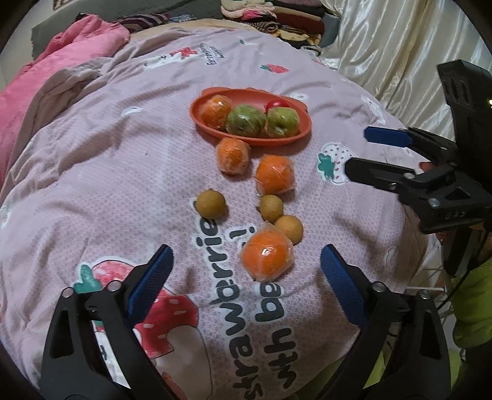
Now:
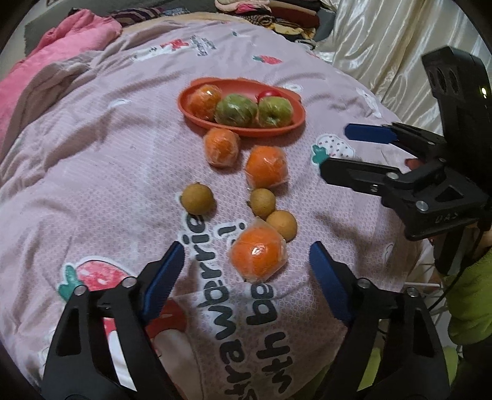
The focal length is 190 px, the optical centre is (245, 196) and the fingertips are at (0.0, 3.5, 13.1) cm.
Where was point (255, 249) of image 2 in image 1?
[265, 250]
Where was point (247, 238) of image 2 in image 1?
[257, 241]
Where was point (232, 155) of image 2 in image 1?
[242, 163]
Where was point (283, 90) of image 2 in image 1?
[290, 99]
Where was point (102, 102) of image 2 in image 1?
[116, 110]
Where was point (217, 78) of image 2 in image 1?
[227, 88]
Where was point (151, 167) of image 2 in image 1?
[166, 174]
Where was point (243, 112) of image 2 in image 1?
[252, 122]
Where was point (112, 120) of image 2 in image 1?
[126, 127]
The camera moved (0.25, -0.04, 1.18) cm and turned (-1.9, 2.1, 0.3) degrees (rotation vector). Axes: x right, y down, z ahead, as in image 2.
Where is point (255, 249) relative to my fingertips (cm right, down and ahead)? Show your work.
Same point in image 1: (265, 250)
Lens distortion: small
Corrected for the turn = (265, 250) rotated by (1.9, -2.1, -0.3) degrees = (258, 243)
Shift in y = 243 - 249 = -6 px, too small to triangulate
Depth by eye ~ 11.9 cm
Right of the camera = (x - centre x) * depth / focal length = (255 - 245) * 11.9 / 190 = 0.6 cm
Down from the camera = (y - centre y) * depth / focal length = (249 - 196) * 11.9 / 190 = 3.3 cm
From the fingertips = (right, down, depth) - fingertips = (0.6, 3.3, 11.9) - (0.0, 3.5, 13.1) = (0.6, -0.2, -1.2) cm
Would closing now pinch that exact spot? yes
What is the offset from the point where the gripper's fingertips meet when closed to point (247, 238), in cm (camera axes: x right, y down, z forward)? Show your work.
Same point in image 1: (257, 241)
Lens distortion: small
Corrected for the turn = (257, 241) rotated by (1.9, -2.1, -0.3) degrees = (250, 234)
Shift in y = 234 - 238 = -4 px, too small to triangulate
Depth by eye ~ 12.6 cm
Right of the camera = (x - centre x) * depth / focal length = (247 - 245) * 12.6 / 190 = 0.1 cm
Down from the camera = (y - centre y) * depth / focal length = (238 - 196) * 12.6 / 190 = 2.8 cm
From the fingertips = (right, down, depth) - fingertips = (0.1, 2.8, 12.6) - (0.0, 3.5, 13.1) = (0.1, -0.7, -0.5) cm
Would closing now pinch that exact spot? yes
